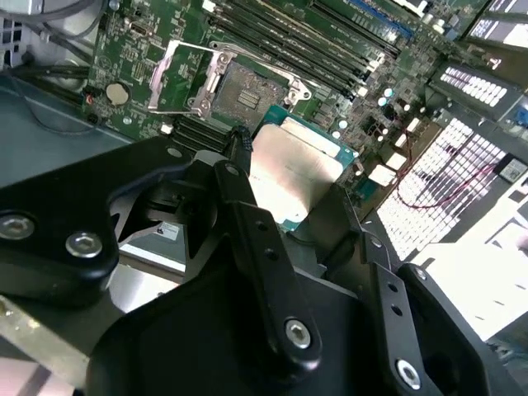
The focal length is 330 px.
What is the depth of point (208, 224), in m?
0.106
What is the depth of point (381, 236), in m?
0.306
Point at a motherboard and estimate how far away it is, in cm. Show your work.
Pixel: (191, 69)
Edges: (84, 104), (425, 104)
Apparent size = 425 - 84 = 341 px
True size ~ 32.9 cm
Depth = focal length * true size / apparent size = 330 * 32.9 / 341 = 31.8 cm
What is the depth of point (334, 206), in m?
0.148
